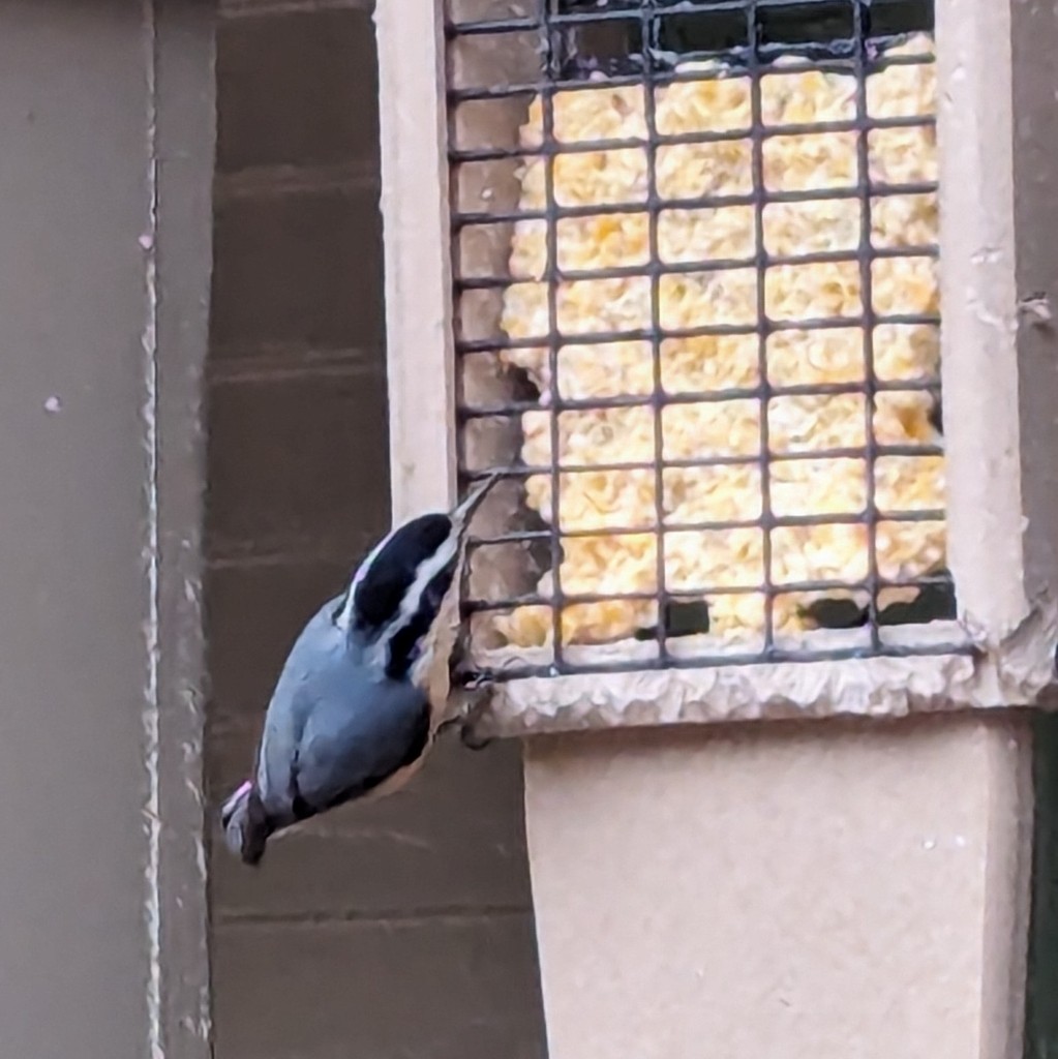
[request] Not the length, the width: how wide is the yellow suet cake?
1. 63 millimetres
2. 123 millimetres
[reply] 2. 123 millimetres
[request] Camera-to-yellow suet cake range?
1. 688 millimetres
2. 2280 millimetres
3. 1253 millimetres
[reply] 1. 688 millimetres
